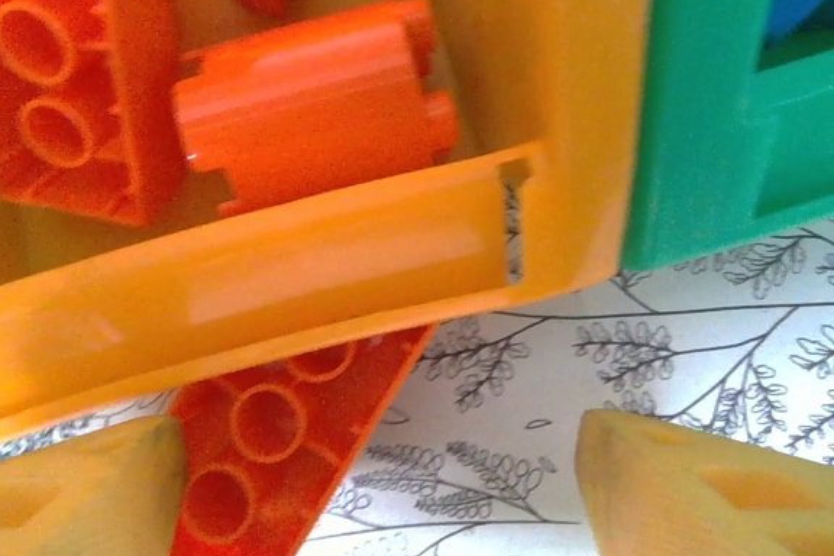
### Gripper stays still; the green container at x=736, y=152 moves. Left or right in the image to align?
left

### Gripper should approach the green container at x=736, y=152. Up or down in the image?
up

